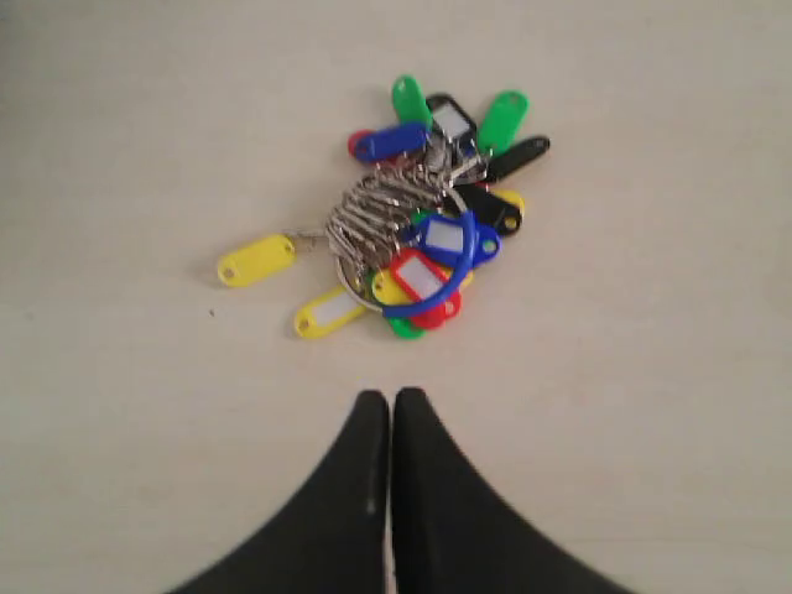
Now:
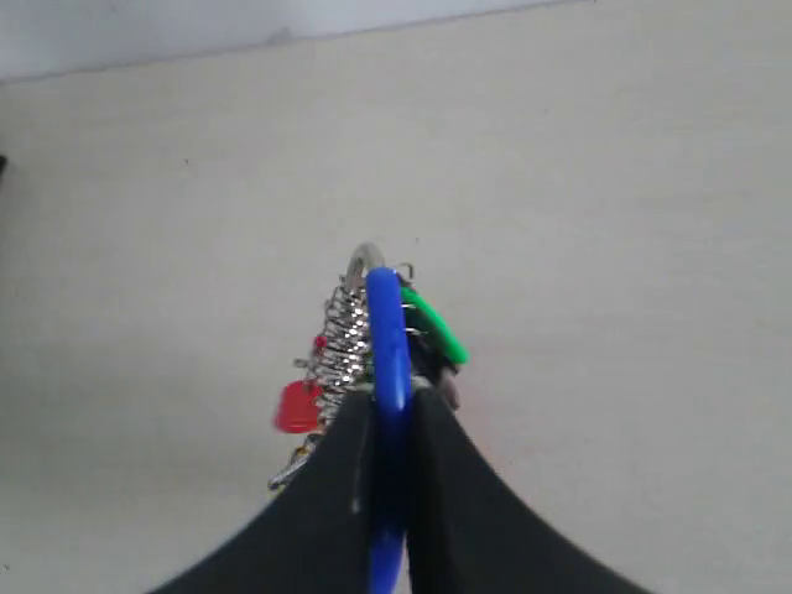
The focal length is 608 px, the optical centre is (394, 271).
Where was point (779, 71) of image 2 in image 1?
out of view
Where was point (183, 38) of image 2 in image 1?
out of view
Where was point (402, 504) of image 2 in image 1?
on the gripper
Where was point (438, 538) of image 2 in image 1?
on the gripper
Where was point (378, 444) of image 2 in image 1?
on the gripper
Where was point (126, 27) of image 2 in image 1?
out of view
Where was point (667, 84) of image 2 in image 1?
out of view
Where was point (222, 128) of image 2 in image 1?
out of view
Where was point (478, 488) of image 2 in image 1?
on the gripper
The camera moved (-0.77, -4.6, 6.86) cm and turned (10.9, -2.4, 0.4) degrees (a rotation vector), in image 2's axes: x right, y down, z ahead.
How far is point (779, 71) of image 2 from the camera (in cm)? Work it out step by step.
Match in image 1: out of view, so can't triangulate
Estimated depth ≈ 34.4 cm
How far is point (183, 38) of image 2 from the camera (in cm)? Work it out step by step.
Match in image 1: out of view, so can't triangulate
Estimated depth ≈ 45.0 cm
